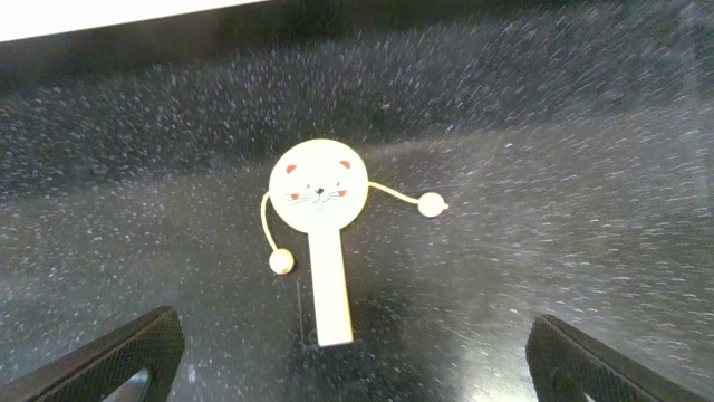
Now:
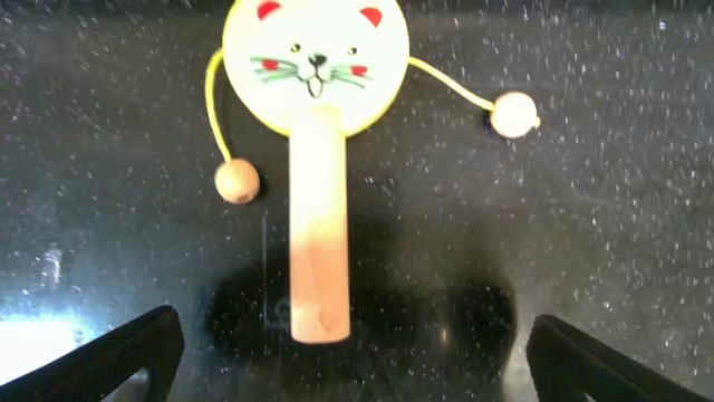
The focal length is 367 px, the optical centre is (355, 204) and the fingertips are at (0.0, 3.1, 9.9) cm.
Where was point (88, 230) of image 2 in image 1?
[196, 301]
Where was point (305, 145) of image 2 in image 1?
[317, 237]
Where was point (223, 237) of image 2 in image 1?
[275, 296]
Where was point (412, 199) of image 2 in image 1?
[382, 260]
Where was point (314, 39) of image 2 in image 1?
[316, 180]
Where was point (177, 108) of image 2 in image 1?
[245, 225]
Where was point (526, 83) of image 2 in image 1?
[438, 185]
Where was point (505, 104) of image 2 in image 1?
[424, 199]
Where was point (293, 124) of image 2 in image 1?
[310, 227]
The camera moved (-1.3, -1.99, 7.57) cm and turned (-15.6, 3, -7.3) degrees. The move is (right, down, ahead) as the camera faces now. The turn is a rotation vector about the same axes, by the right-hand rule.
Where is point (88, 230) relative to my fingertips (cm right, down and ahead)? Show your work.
Match in image 1: (196, 301)
Lens distortion: small
Corrected for the turn = (196, 301) rotated by (15.6, -3, 7.3) degrees = (172, 178)
Disparity in x = 172 - 88 = 84 px
Pixels from centre = 172 - 355 = -183 px
Depth = (focal length * move right - pixels from centre * move ahead) / disparity = (367 * (-1.3) - (-183) * 7.57) / 84 = (-477.1 - (-1385.31)) / 84 = 908.21 / 84 = 10.8 cm
Right of the camera = (x - centre x) * depth / focal length = (88 - 355) * 10.8 / 367 = -7.9 cm
Down from the camera = (y - centre y) * depth / focal length = (230 - 204) * 10.8 / 367 = 0.8 cm
Offset = (right, down, depth) - fingertips = (-7.9, 0.8, 10.8) - (0.0, 3.1, 9.9) = (-7.9, -2.3, 0.9) cm
Would closing now pinch that exact spot? no
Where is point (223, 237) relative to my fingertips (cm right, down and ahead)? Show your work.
Match in image 1: (275, 296)
Lens distortion: small
Corrected for the turn = (275, 296) rotated by (15.6, -3, 7.3) degrees = (252, 183)
Disparity in y = 183 - 237 = -54 px
Pixels from centre = 183 - 204 = -21 px
Depth = (focal length * move down - pixels from centre * move ahead) / disparity = (367 * (-1.99) - (-21) * 7.57) / (-54) = (-730.33 - (-158.97)) / (-54) = -571.36 / (-54) = 10.6 cm
Right of the camera = (x - centre x) * depth / focal length = (223 - 355) * 10.6 / 367 = -3.8 cm
Down from the camera = (y - centre y) * depth / focal length = (237 - 204) * 10.6 / 367 = 1.0 cm
Offset = (right, down, depth) - fingertips = (-3.8, 1.0, 10.6) - (0.0, 3.1, 9.9) = (-3.8, -2.1, 0.7) cm
Would closing now pinch that exact spot? no
